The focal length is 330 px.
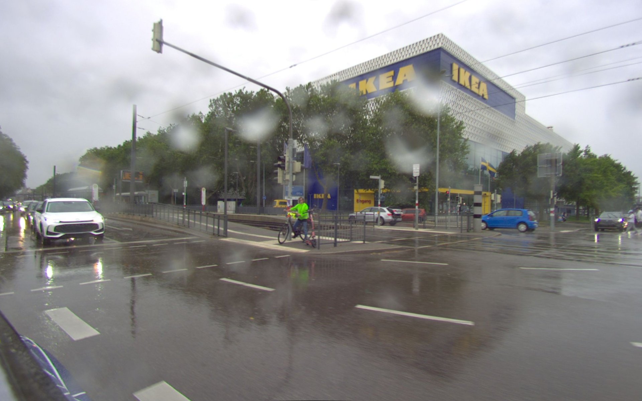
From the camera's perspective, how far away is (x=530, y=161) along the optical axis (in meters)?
45.7

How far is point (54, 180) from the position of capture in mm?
69327

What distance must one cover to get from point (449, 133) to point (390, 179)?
31.0 ft

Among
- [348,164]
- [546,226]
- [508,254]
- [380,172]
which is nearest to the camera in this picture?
[508,254]

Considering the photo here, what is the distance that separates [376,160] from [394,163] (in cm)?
354

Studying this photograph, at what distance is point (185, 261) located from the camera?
1750 centimetres

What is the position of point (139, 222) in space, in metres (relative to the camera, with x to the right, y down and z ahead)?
(-11.91, 1.53, 22.48)

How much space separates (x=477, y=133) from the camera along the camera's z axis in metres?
71.0

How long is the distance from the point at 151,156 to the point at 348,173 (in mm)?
38828

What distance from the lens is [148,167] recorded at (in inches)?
2749

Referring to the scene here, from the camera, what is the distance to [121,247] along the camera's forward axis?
11.6 metres

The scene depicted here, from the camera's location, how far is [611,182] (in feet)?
234

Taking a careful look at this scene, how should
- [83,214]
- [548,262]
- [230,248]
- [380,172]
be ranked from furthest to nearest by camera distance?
[380,172]
[83,214]
[230,248]
[548,262]

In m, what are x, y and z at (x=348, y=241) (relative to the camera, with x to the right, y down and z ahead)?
(1.23, 1.57, 12.79)

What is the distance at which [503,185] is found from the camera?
4915 cm

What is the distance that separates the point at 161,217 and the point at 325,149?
29.1 meters

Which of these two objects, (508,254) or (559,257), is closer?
(559,257)

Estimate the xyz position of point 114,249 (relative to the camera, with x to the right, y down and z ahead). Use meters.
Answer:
(-6.71, 1.61, 11.13)

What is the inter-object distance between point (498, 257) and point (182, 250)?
1468 cm

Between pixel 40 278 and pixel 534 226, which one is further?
pixel 534 226

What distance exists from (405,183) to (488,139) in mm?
46392

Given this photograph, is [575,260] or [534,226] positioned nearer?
[575,260]

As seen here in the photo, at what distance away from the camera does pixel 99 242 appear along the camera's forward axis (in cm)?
1270
